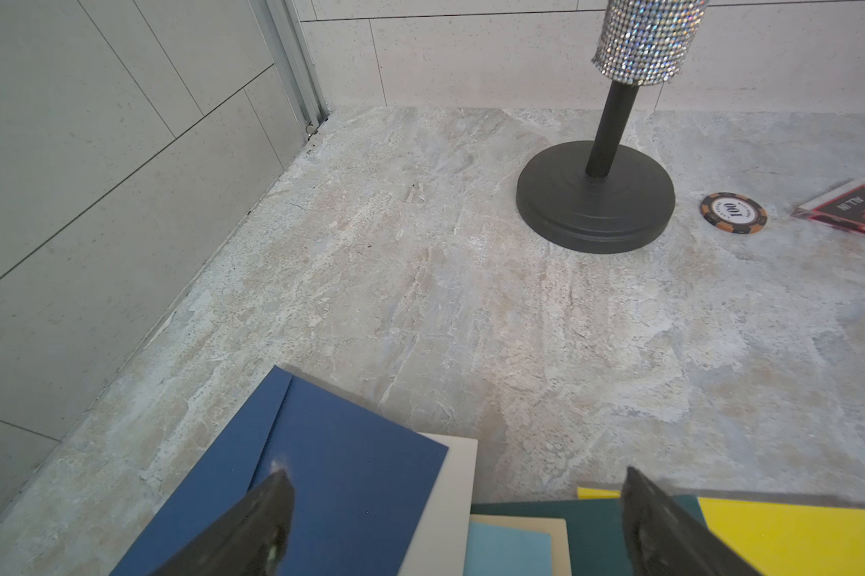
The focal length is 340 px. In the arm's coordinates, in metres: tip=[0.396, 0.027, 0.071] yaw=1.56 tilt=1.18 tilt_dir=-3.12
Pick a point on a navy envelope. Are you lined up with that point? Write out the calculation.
Navy envelope: pixel (342, 477)
Going straight down, the gripper lands at: (471, 517)
Error right in the image ≈ -0.056 m
Error up in the image ≈ 0.013 m
Image right, in the arm's axes = (cos(yaw), sin(yaw)) = (cos(1.56), sin(1.56)) = (0.011, 1.000)
Image up, in the arm's axes = (-sin(yaw), cos(yaw)) = (-1.000, 0.011)
Move = error right × image right + error up × image up = -0.056 × (0.011, 1.000) + 0.013 × (-1.000, 0.011) = (-0.014, -0.056) m
Goal = tip + move = (0.396, 0.027) + (-0.014, -0.056) = (0.382, -0.029) m
Length of the move = √((-0.014)² + (-0.056)²) = 0.058 m
Lined up (within 0.02 m)? 0.058 ≥ 0.02, so no
